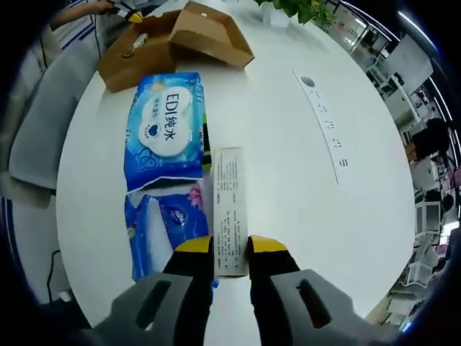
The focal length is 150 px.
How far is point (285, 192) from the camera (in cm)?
20.7
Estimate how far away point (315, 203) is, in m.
0.207
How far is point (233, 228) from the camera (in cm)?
11.6
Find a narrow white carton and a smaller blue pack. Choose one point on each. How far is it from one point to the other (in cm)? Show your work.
Narrow white carton: pixel (229, 209), depth ≈ 12.6 cm
Smaller blue pack: pixel (163, 223), depth ≈ 12.4 cm
Difference across the image ≈ 6.3 cm
Depth difference = 12.6 - 12.4 = 0.2 cm
Straight-line distance = √(difference across the image² + depth difference²) = √(6.3² + 0.2²) = 6.3 cm
